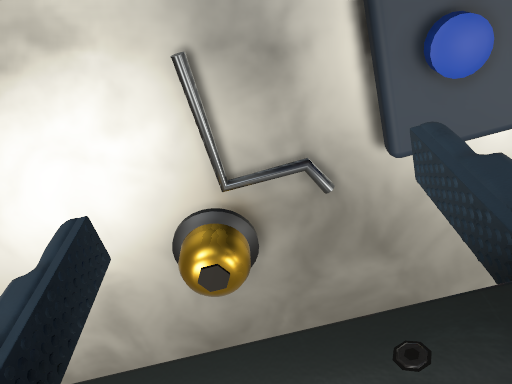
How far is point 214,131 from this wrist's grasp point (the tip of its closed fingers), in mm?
109

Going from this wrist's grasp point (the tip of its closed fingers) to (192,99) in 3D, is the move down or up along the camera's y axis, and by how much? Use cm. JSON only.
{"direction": "up", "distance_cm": 5.1}

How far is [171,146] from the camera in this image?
0.841 ft

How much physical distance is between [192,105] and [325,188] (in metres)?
0.091

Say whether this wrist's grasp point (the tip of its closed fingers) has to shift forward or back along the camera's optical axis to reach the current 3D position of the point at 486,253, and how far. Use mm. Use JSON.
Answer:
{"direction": "back", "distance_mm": 47}

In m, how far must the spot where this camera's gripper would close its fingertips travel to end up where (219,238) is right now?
0.112

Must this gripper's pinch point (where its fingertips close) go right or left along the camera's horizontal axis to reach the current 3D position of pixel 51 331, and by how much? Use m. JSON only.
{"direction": "left", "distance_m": 0.052}

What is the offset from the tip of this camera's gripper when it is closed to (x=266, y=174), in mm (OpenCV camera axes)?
(8, -12, 107)

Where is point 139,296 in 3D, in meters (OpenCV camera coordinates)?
(-0.081, 0.072, 0.308)

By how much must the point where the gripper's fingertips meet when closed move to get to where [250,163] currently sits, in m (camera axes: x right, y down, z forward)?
(-0.001, -0.019, 0.111)

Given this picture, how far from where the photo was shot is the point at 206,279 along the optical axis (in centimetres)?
26.0

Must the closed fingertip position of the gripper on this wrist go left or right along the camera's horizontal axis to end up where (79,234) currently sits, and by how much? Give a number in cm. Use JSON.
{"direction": "left", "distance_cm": 5.6}

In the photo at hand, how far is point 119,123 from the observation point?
0.815ft

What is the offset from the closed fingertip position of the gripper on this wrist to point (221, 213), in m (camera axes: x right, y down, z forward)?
(-0.019, 0.011, 0.121)

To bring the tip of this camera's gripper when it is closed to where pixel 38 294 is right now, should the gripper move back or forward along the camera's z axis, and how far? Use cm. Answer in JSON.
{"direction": "back", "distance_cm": 3.5}

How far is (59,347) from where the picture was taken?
0.119 metres

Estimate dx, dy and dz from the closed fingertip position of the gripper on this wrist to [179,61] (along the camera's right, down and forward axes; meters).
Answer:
(-0.037, -0.068, 0.074)

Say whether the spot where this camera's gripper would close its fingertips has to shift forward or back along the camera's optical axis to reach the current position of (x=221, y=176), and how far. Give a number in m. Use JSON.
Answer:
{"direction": "forward", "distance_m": 0.105}
